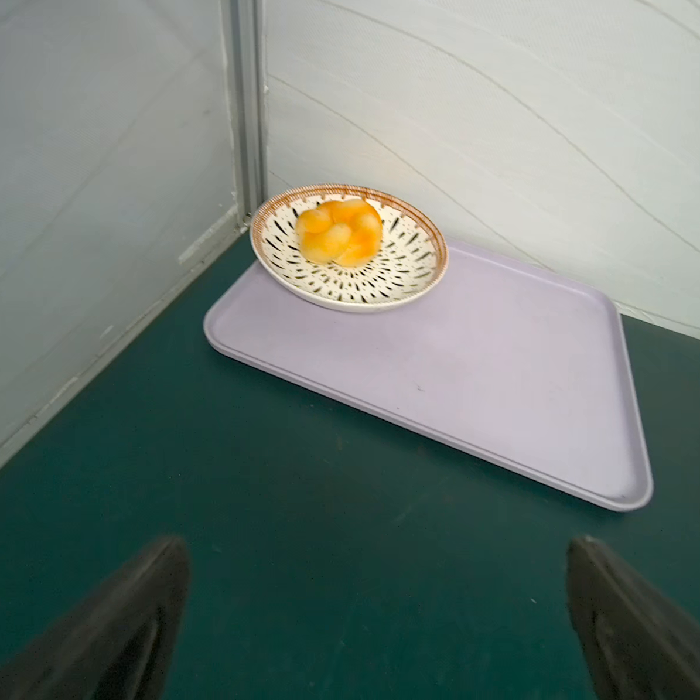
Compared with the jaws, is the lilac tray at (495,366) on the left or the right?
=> right
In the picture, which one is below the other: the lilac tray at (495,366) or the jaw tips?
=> the jaw tips
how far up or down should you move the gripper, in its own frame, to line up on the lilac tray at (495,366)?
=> 10.0 centimeters down
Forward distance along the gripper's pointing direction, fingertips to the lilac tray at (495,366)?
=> 25.1 centimeters
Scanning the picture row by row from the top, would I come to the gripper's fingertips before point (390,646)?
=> yes
